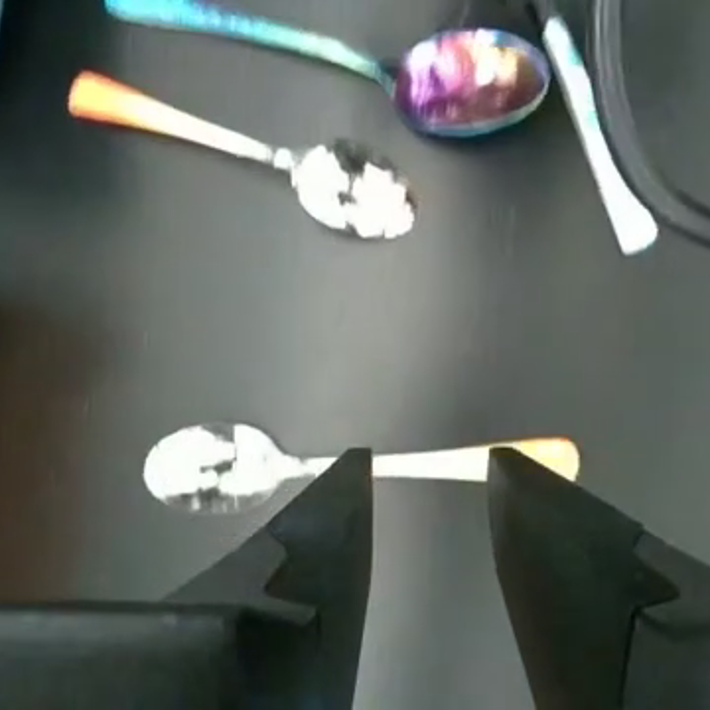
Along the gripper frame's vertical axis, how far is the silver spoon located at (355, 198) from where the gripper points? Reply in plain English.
The TCP, moving up or down in the gripper frame to center on the silver spoon located at (355, 198), needs to go 2.8 centimeters up.

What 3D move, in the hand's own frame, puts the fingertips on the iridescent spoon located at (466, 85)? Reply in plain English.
Go 2.7 centimeters to the right, 7.1 centimeters up and 16.8 centimeters forward.

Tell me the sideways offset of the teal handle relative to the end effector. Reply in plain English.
3.9 centimeters to the left, more or less.

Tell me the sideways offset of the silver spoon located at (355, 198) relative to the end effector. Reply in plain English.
1.6 centimeters to the left, more or less.

